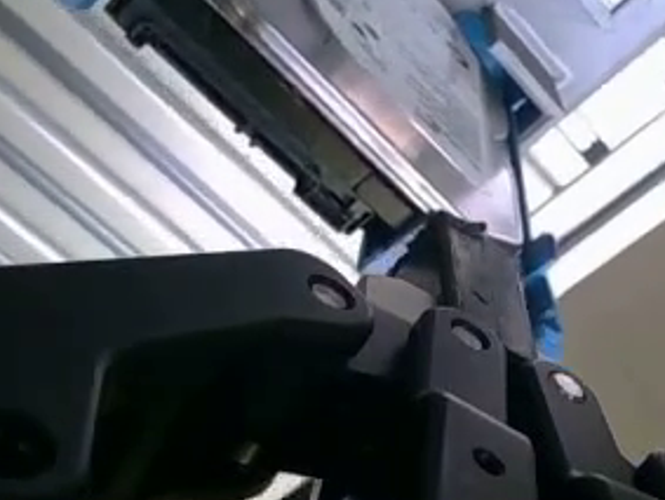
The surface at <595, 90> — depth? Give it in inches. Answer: 13.0 inches
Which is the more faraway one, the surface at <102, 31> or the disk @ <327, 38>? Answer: the surface at <102, 31>
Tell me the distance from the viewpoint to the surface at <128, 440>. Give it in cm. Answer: 9.7 centimeters
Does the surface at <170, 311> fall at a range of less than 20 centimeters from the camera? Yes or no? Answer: yes
